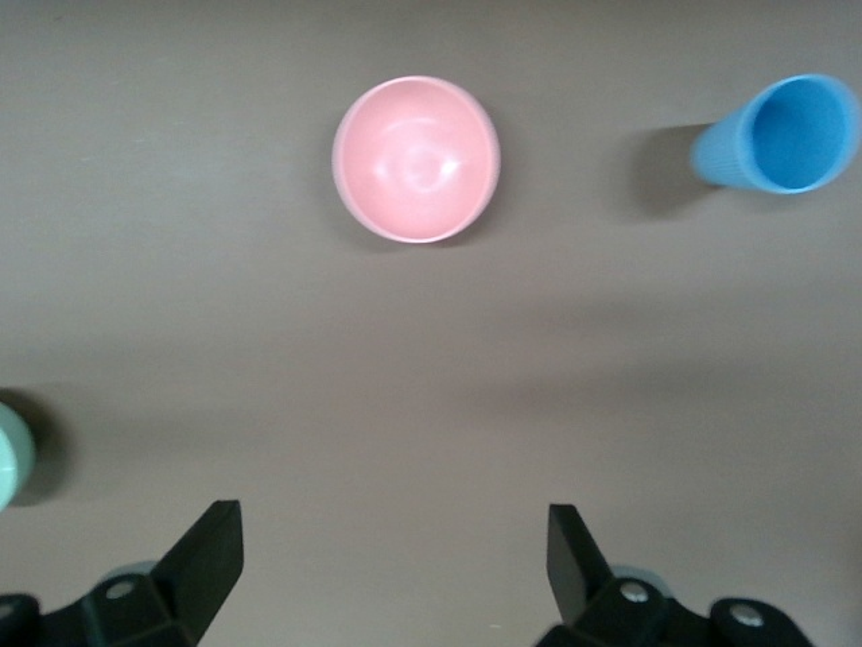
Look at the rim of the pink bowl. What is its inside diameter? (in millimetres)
128
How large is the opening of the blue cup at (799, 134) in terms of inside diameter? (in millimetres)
77
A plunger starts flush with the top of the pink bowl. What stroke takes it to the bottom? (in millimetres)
41
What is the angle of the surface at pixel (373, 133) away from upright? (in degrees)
44
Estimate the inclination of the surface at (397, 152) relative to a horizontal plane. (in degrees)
19
